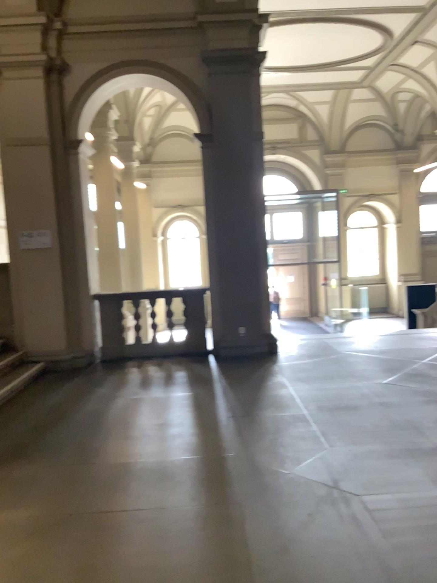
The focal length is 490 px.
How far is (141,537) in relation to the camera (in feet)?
8.78

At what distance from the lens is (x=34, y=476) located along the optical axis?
349 centimetres

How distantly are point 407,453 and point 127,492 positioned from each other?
78.5 inches

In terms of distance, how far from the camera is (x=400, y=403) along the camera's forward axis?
454 cm

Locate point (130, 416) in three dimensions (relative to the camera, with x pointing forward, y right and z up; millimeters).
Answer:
(4633, -832, -1248)

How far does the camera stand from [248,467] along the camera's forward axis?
3.46 metres

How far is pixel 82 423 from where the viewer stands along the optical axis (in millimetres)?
4500

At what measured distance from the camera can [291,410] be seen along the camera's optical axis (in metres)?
4.57

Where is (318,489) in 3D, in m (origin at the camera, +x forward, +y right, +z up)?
(3.08, 0.64, -1.29)

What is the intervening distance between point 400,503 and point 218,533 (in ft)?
3.59

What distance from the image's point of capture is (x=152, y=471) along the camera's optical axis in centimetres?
347

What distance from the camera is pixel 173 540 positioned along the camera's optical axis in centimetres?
264

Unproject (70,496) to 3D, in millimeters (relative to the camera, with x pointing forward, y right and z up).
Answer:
(3170, -954, -1371)

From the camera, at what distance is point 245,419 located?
4.41 m
